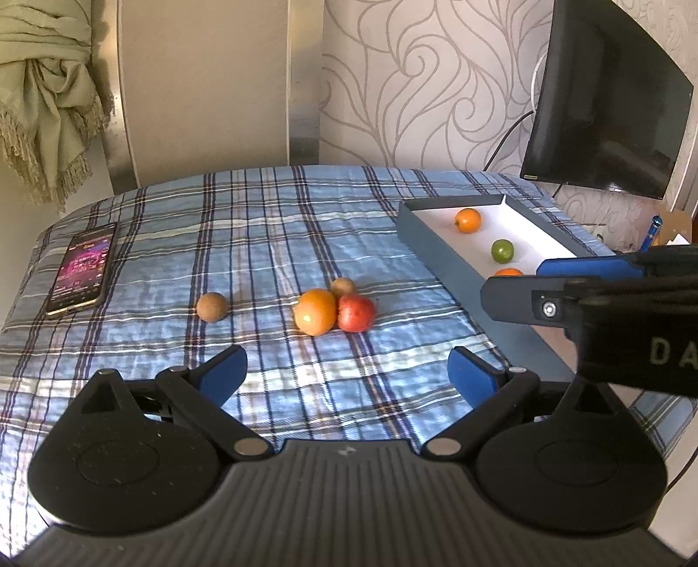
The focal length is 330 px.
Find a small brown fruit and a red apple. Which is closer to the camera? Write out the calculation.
Small brown fruit: pixel (343, 288), depth ≈ 26.6 cm
Red apple: pixel (357, 312), depth ≈ 23.8 cm
Comparison: 23.8 < 26.6
Closer: red apple
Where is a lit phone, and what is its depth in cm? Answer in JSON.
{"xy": [83, 268], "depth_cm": 27.7}
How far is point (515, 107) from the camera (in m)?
0.611
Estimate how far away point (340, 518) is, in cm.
4.1
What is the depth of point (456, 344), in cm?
24.6
